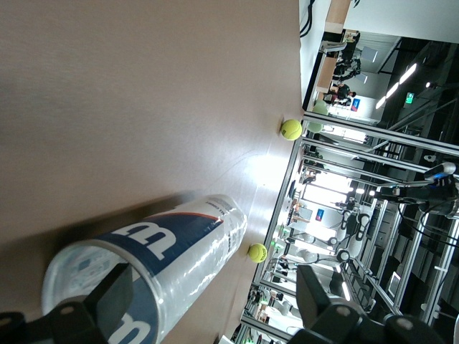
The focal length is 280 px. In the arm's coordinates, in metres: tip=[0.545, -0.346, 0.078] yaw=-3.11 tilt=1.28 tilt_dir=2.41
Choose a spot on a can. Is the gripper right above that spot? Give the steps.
Can: pixel (147, 274)
Where the gripper would land: (173, 264)
Offset right in the picture ≈ -0.016 m
Offset up in the picture ≈ 0.017 m, ignoring height (the point only appears below the landing spot because of the viewpoint)
Picture right, in the arm's axes = (cos(yaw), sin(yaw)) = (cos(-3.11), sin(-3.11)) = (-1.000, -0.032)
Picture up, in the arm's axes = (-sin(yaw), cos(yaw)) = (0.032, -1.000)
Move = offset right × picture right + offset up × picture up = -0.016 × (-1.000, -0.032) + 0.017 × (0.032, -1.000) = (0.017, -0.016) m
Target = tip + move = (0.545, -0.346) + (0.017, -0.016) = (0.562, -0.362) m
Length of the move = √(0.017² + (-0.016)²) = 0.023 m
Lined up (within 0.02 m)? 0.023 ≥ 0.02, so no
